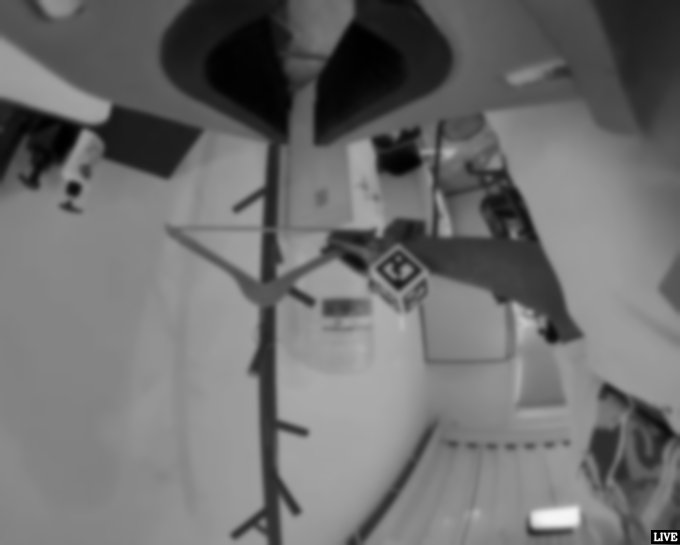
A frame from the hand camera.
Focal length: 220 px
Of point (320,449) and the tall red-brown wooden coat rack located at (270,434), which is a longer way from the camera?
point (320,449)

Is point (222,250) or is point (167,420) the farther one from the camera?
point (222,250)

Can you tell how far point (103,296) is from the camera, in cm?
29.7 cm

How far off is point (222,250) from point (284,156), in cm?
55.0 cm

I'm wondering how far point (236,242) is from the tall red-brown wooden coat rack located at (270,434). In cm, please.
51.8 cm

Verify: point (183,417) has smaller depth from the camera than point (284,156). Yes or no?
yes

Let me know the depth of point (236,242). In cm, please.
61.6 cm

